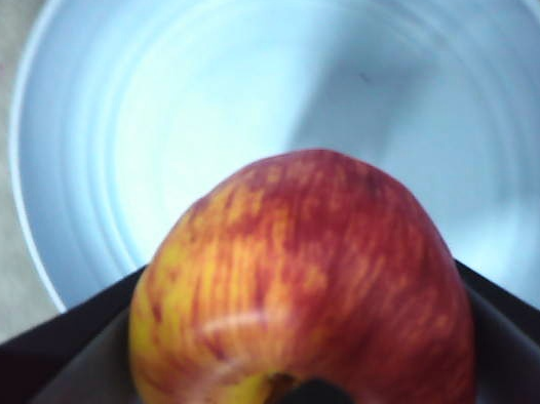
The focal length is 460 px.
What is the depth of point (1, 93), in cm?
19.2
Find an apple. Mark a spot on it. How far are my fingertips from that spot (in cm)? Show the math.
Where the fingertips would meet: pixel (308, 262), depth ≈ 13.4 cm
Apple: pixel (306, 287), depth ≈ 7.2 cm
Forward = object depth − fingertip depth = 7.2 − 13.4 = -6.2 cm
Right of the fingertips ≈ 0.0 cm
Down from the fingertips ≈ -0.8 cm
Total distance = √(forward² + right² + down²) = √((-6.2)² + 0.0² + (-0.8)²) = 6.3 cm
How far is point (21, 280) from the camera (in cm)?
21.9
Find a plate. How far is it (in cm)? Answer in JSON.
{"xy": [311, 72], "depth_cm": 16.6}
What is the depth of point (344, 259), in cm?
7.4
